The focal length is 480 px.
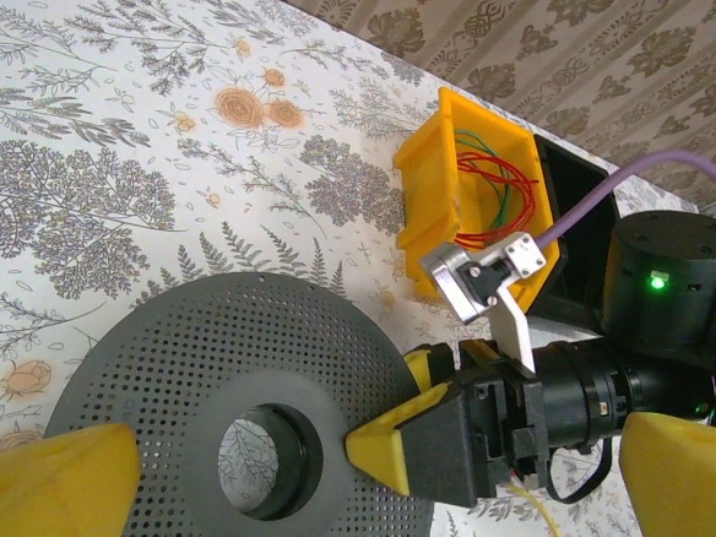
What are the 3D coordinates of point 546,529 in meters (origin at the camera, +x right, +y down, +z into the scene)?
(0.156, 0.216, 0.390)

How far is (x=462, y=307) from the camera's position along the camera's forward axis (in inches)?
9.76

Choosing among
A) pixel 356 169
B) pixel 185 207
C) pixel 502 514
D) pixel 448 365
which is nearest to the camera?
pixel 448 365

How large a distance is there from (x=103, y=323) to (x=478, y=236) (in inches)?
11.50

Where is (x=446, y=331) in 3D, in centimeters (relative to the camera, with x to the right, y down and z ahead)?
(7.8, 5.5, 41.9)

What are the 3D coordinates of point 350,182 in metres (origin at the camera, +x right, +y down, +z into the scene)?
(-0.007, -0.077, 0.428)

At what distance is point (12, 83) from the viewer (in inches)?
12.16

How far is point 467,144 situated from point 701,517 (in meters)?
0.431

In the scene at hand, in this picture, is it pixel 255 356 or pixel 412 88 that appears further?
pixel 412 88

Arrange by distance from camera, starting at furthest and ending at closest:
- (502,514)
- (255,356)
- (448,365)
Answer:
(502,514)
(448,365)
(255,356)

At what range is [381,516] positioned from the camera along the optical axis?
9.97 inches

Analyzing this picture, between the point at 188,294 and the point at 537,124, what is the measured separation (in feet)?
1.852

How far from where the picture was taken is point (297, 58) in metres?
0.455

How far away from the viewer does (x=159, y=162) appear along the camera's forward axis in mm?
341

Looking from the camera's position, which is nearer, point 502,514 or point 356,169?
point 502,514

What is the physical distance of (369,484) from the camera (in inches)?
10.11

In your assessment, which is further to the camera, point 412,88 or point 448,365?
point 412,88

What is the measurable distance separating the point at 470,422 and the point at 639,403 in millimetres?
94

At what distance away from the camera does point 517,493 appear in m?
0.390

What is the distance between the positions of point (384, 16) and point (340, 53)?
63 millimetres

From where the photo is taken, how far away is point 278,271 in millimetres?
356

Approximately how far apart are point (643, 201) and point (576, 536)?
0.536 m

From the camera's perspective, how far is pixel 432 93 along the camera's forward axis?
1.802ft
